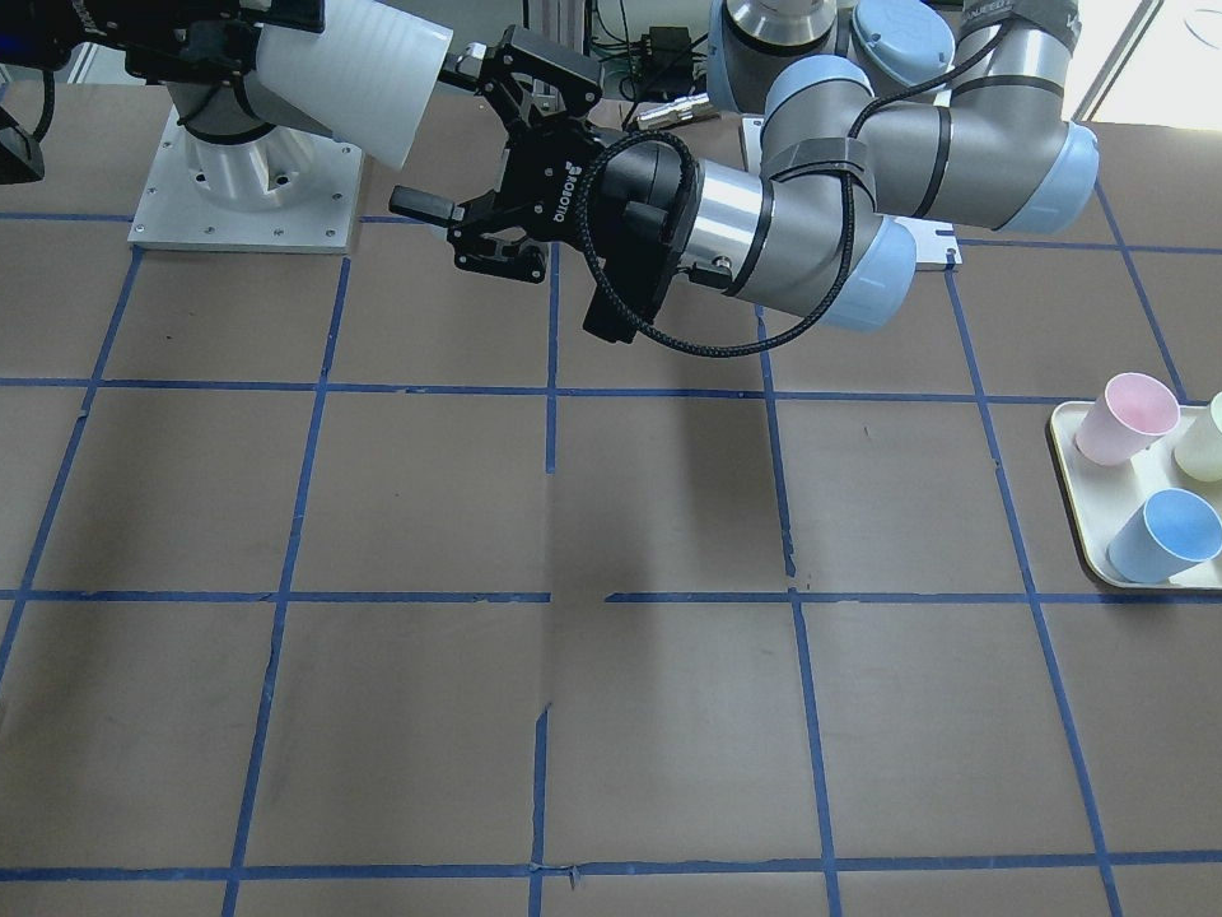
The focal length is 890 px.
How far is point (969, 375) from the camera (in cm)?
100.3
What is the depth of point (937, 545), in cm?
89.9
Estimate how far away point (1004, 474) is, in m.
0.94
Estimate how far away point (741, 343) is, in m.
1.01
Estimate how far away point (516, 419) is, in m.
0.95
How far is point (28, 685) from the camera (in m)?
0.79
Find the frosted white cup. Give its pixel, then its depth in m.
(365, 79), 0.448 m
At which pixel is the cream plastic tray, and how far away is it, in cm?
(1146, 522), 84.3 cm
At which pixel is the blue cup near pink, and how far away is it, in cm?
(1174, 529), 87.6 cm
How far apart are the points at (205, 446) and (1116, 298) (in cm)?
106.2
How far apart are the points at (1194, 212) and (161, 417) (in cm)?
128.2
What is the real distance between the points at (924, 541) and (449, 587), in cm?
47.8
